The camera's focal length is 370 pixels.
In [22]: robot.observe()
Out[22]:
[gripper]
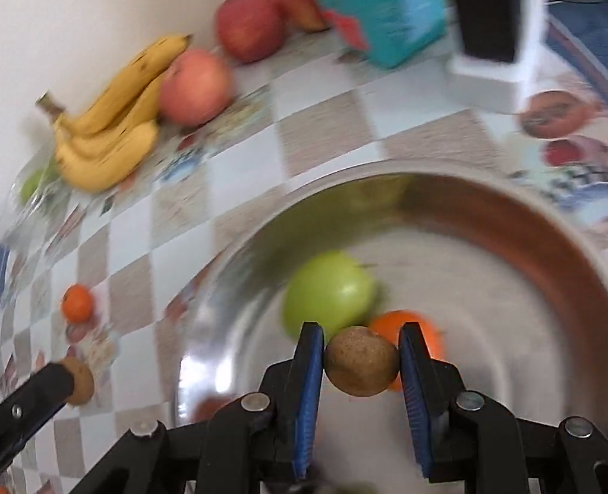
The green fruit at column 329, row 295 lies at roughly 6.4 in from the camera.
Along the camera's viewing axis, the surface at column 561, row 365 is 5.0 in out.
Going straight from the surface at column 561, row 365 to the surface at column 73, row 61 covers 21.8 in.
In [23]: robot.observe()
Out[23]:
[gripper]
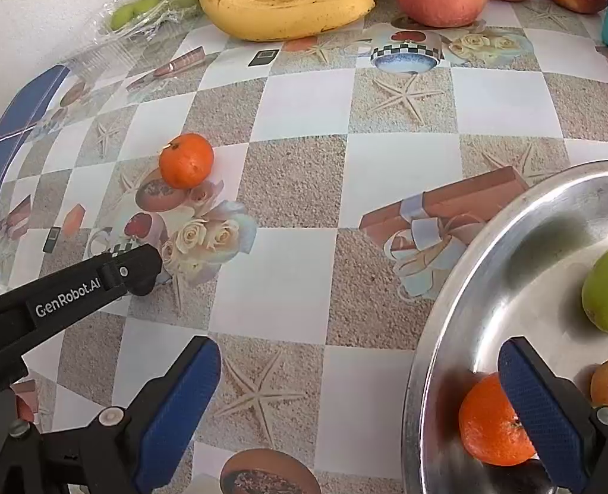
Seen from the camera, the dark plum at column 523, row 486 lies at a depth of 3.9 in.
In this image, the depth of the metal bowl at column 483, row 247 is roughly 5.1 in.
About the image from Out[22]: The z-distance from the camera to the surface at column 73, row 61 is 14.0 in.
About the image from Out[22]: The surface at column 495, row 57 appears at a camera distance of 6.6 in.
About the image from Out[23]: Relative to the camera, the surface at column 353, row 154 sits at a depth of 8.0 in.
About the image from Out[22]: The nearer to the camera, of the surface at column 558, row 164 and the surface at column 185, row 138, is the surface at column 558, row 164.
